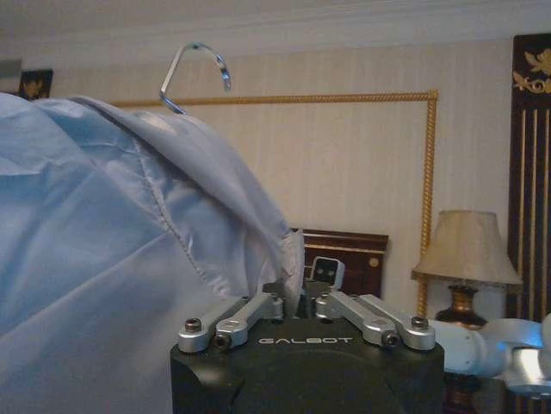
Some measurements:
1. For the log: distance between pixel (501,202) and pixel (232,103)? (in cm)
Best guess: 162.5 cm.
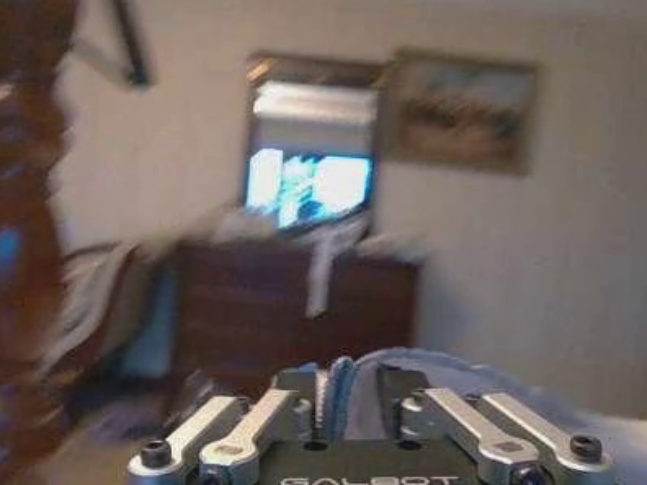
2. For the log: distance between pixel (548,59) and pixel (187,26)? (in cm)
Best guess: 199.3 cm.
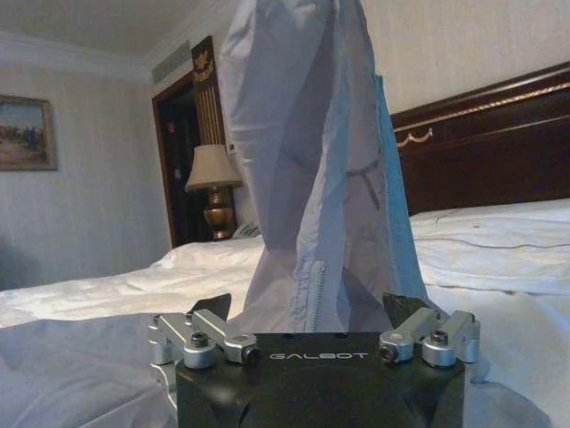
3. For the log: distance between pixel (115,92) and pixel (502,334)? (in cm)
Best guess: 395.0 cm.
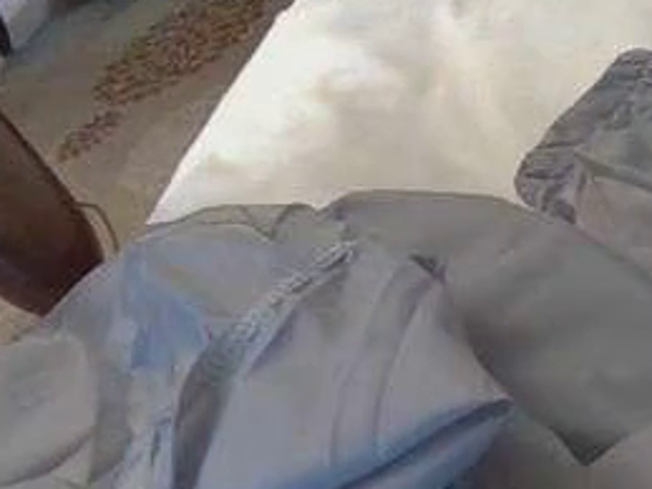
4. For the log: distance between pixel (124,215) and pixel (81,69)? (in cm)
Best guess: 115.5 cm.
